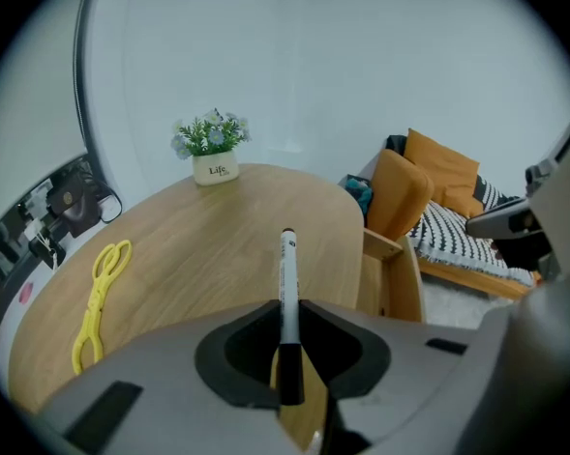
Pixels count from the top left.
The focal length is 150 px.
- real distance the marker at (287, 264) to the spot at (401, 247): 34 cm
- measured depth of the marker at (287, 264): 12 cm
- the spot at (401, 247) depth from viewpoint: 30 cm
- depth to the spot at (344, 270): 19 cm
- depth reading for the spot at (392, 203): 50 cm
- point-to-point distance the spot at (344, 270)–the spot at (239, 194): 27 cm
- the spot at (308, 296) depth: 16 cm
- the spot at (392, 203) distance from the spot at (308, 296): 55 cm
